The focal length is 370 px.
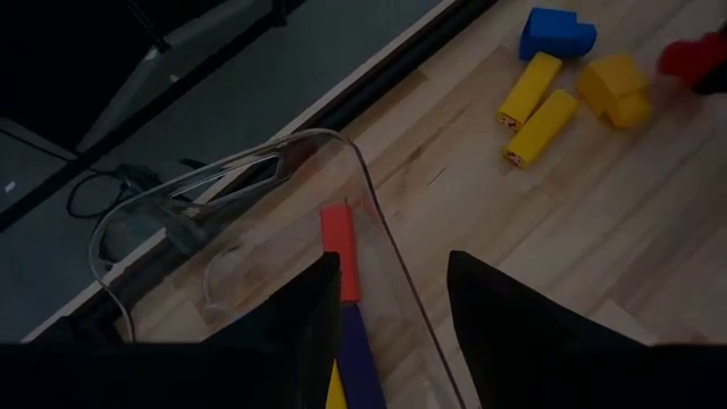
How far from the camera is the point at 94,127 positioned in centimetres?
139.0

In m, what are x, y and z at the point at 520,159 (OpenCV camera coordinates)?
(0.129, -0.040, 0.305)

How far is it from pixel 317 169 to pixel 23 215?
157.8 centimetres

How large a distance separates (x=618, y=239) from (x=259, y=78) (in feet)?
4.558

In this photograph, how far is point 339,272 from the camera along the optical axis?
9.4 cm

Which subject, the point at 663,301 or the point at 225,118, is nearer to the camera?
the point at 663,301

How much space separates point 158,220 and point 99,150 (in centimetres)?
139.0

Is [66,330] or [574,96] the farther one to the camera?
[574,96]

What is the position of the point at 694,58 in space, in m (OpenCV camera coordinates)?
(0.259, -0.117, 0.287)

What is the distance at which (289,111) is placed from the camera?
53.56 inches

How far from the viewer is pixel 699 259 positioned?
10.88 inches

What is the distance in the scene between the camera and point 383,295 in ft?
0.952

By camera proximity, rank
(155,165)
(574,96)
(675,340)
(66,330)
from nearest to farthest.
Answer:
(675,340), (66,330), (574,96), (155,165)

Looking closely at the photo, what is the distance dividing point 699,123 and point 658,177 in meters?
0.065

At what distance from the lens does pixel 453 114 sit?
0.335 meters

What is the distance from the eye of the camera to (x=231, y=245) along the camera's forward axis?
31.6cm

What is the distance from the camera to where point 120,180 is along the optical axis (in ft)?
4.376
